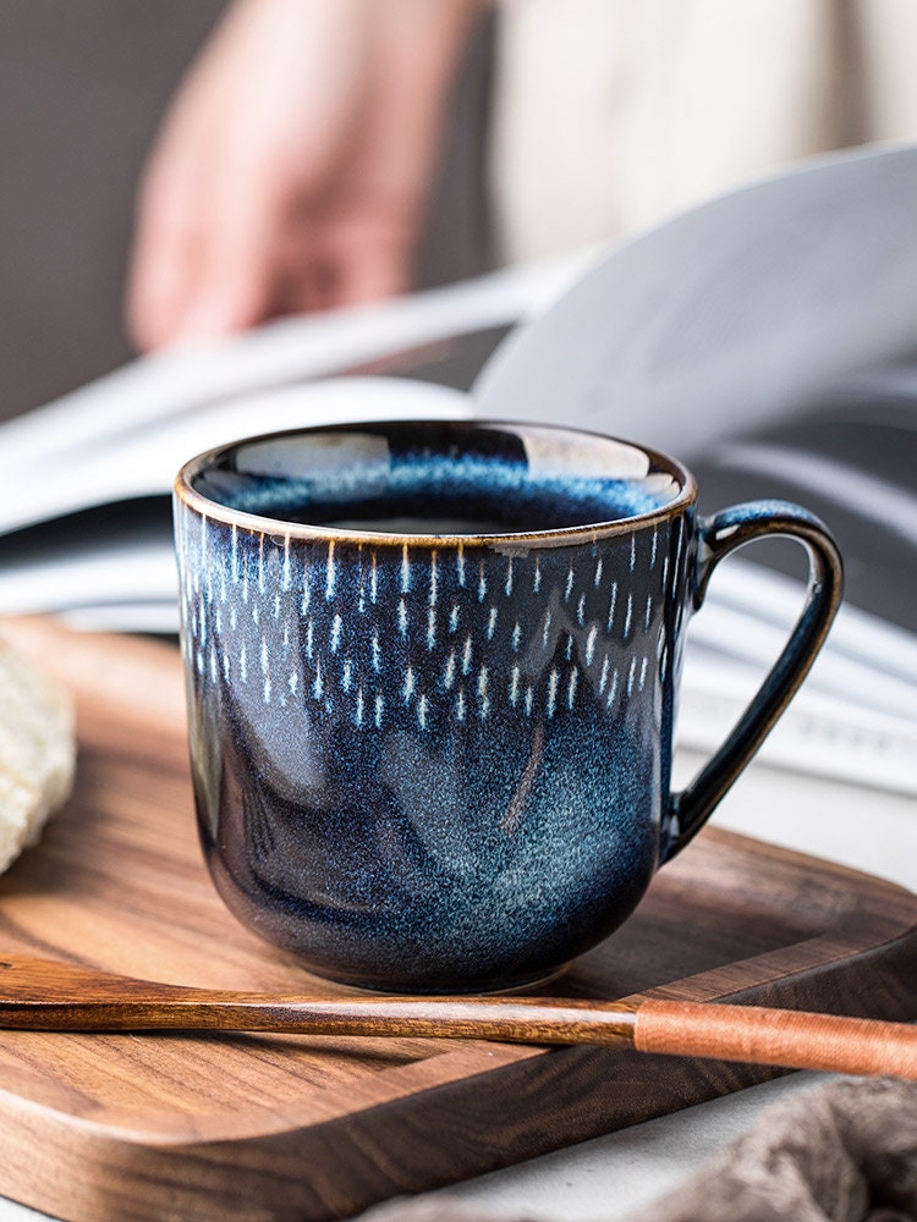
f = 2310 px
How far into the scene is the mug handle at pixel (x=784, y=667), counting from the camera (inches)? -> 16.3 inches
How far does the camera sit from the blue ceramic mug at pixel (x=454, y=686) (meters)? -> 0.375 meters
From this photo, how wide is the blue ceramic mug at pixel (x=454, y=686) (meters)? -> 0.101 meters
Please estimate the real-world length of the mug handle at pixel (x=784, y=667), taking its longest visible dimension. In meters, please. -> 0.067 meters
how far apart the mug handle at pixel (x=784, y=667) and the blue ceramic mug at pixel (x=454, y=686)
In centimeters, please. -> 7.1 centimeters
